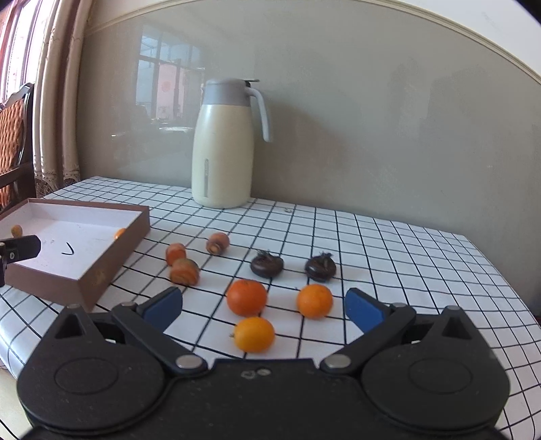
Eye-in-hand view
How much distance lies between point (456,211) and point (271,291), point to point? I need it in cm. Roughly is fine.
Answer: 56 cm
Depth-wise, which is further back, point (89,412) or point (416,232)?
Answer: point (416,232)
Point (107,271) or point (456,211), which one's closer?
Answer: point (107,271)
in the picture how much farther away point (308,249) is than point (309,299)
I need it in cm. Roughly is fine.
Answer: 15 cm
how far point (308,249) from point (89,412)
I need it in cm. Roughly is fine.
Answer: 39 cm
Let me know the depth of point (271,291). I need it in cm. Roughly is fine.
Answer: 30 cm
